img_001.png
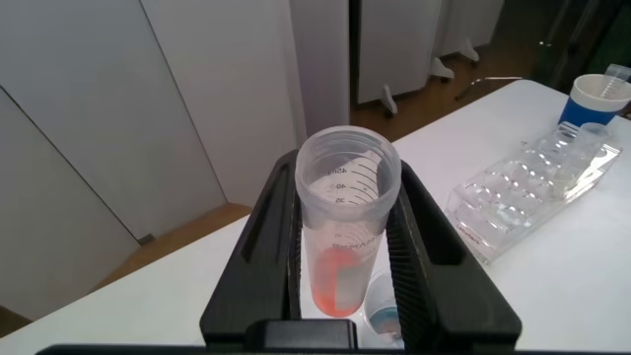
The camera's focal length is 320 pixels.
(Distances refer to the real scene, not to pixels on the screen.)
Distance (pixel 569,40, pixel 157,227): 169.7 cm
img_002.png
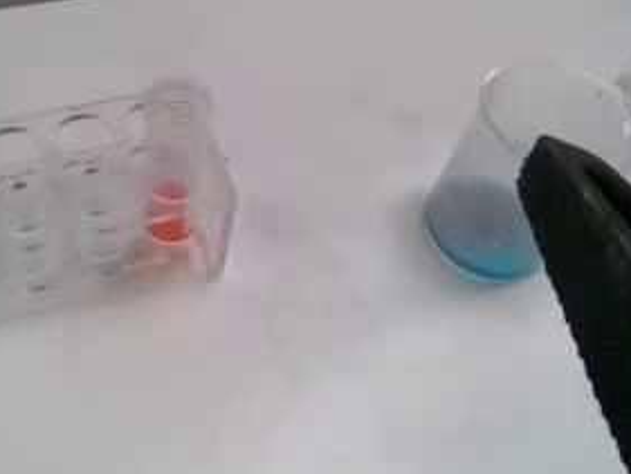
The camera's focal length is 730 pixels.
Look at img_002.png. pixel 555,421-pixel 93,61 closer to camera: pixel 555,421
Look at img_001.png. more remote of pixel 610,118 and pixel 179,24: pixel 179,24
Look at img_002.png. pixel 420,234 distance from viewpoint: 44.3 cm
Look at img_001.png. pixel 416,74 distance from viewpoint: 174.9 cm
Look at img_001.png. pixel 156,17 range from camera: 88.4 cm
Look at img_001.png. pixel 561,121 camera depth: 55.0 cm
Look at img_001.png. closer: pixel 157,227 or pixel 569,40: pixel 569,40
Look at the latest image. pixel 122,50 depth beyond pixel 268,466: 12.5 cm
